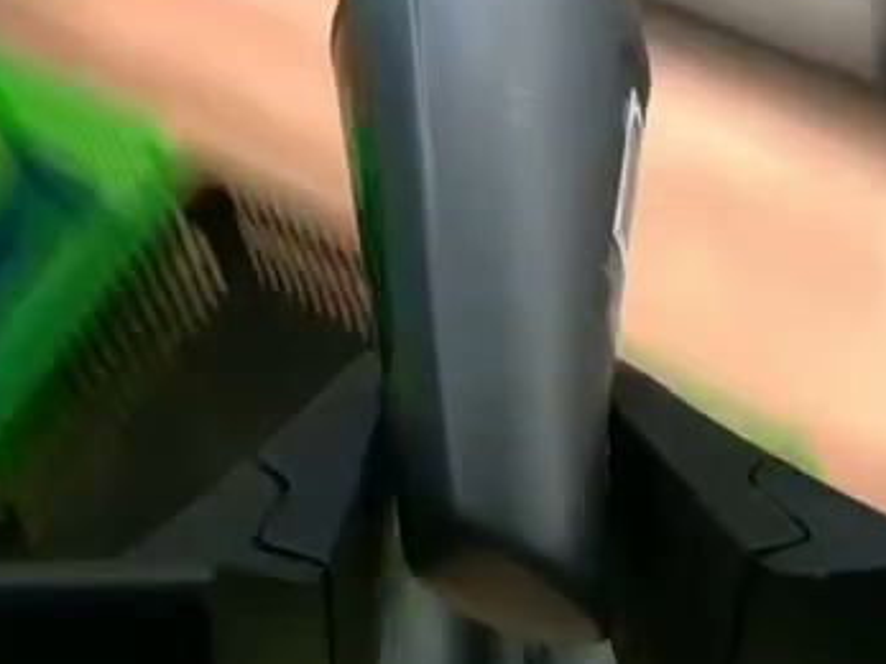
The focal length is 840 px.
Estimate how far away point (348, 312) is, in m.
0.319
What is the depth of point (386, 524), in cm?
8.6
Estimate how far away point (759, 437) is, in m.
0.297
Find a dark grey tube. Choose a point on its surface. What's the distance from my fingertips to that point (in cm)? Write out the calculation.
Where the fingertips would meet: at (494, 398), depth ≈ 10.9 cm
Dark grey tube: at (494, 185), depth ≈ 7.8 cm
Forward = object depth - fingertip depth = 7.8 - 10.9 = -3.1 cm
Right of the fingertips ≈ -0.3 cm
Down from the fingertips ≈ -2.5 cm
Total distance = sqrt(forward^2 + right^2 + down^2) = sqrt((-3.1)^2 + (-0.3)^2 + (-2.5)^2) = 4.0 cm
